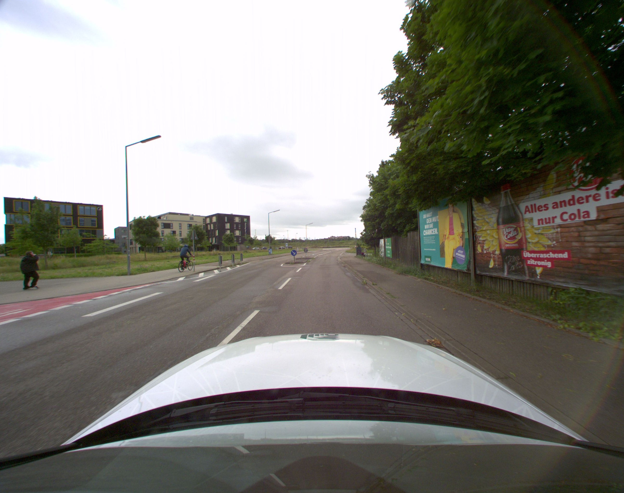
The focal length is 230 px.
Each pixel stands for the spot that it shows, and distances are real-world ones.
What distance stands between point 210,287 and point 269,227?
37426 millimetres

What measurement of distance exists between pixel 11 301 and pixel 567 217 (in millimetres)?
16553

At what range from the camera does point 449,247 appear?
8.34m

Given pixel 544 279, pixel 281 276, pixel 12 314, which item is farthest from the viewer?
pixel 281 276

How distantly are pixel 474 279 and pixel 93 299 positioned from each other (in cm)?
1234

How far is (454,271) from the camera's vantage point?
8296 millimetres

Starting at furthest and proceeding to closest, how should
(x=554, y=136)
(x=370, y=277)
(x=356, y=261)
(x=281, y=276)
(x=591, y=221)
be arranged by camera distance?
(x=356, y=261) > (x=281, y=276) > (x=370, y=277) > (x=591, y=221) > (x=554, y=136)

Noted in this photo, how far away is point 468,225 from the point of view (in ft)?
23.3

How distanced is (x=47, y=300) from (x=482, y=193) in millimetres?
14249

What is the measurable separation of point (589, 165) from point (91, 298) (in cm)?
1301

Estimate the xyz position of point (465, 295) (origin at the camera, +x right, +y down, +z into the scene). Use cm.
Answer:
(391, 132, 614)

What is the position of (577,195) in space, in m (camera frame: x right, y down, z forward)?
(4.62, -0.87, 4.13)

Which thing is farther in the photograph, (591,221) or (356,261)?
(356,261)

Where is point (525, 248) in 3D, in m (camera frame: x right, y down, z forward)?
(4.72, 0.08, 5.28)

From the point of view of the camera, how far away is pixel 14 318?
596 centimetres

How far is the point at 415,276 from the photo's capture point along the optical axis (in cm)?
982

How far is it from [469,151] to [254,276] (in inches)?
463

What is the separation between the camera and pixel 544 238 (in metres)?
4.81

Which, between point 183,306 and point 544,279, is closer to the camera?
point 544,279

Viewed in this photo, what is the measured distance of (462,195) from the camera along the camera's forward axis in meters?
5.92

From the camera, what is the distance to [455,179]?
20.3ft

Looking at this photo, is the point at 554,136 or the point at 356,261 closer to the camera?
the point at 554,136

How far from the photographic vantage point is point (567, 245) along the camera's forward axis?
439 cm
